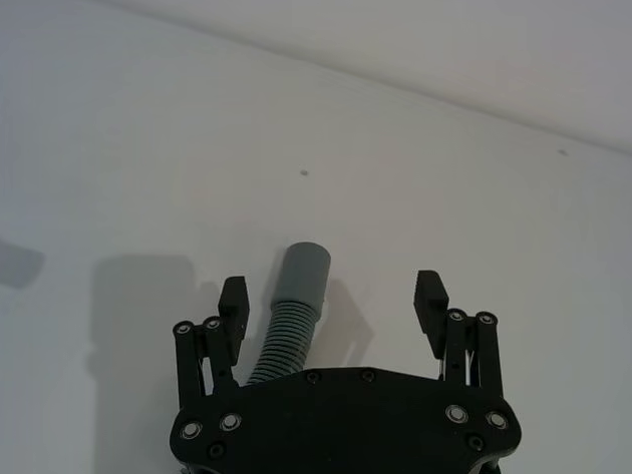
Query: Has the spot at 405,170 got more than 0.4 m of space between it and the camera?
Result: Nope
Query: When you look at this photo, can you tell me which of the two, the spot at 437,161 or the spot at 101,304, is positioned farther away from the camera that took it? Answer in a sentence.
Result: Of the spot at 437,161 and the spot at 101,304, the more remote from the camera is the spot at 437,161.
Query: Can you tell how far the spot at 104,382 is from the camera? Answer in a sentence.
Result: From where the picture was taken, the spot at 104,382 is about 0.172 m away.
